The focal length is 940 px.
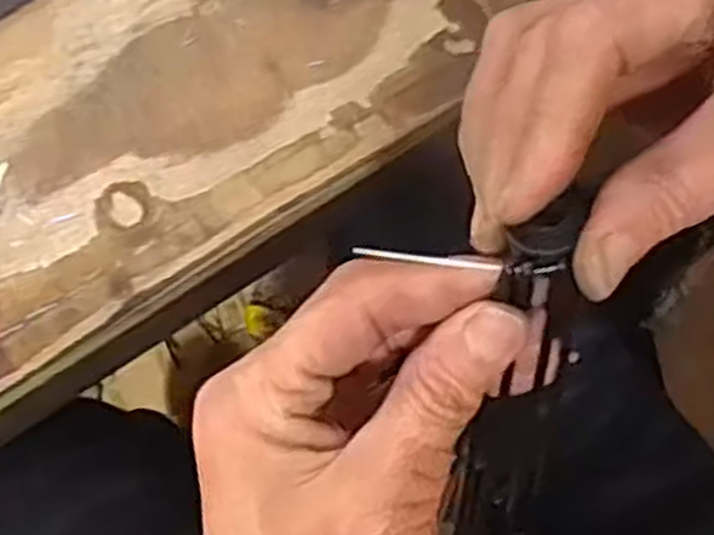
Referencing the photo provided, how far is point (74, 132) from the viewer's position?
0.430m

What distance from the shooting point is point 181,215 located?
41.0cm

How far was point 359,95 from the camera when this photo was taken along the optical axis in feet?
1.370

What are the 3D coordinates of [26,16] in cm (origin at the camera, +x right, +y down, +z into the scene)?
(-16.0, -12.2, 45.5)

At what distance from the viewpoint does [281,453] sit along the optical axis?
23.0 centimetres

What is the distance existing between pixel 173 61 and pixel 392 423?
10.37 inches

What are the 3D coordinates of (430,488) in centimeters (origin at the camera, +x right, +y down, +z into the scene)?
(1.8, 5.2, 22.6)

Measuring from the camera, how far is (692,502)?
0.519 meters

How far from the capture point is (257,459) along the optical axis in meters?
0.229

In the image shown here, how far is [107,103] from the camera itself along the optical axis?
433 millimetres

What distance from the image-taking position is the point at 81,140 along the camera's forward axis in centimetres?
42.9

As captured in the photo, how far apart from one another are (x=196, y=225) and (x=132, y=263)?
0.104 feet

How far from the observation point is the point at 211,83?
0.431m

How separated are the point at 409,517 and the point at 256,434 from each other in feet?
0.135

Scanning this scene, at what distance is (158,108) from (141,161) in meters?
0.028

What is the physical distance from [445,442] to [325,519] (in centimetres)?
3.4

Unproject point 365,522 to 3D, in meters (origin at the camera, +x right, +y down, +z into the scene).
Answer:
(0.002, 0.058, 0.220)
